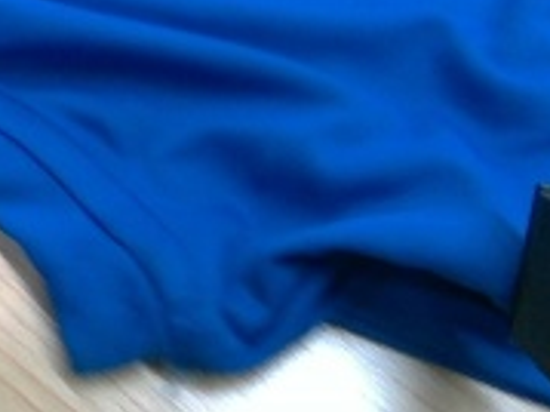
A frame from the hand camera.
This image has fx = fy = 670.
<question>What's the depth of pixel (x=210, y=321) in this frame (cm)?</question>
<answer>10.7 centimetres</answer>
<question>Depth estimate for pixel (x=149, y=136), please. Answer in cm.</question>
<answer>12.1 centimetres</answer>
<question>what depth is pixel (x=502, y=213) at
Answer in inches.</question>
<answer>4.0 inches</answer>
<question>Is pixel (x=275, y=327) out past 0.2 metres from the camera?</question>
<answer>No</answer>
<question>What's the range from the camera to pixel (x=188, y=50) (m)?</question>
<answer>0.125 metres</answer>
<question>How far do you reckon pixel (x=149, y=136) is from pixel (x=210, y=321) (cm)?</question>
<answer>3.7 centimetres</answer>
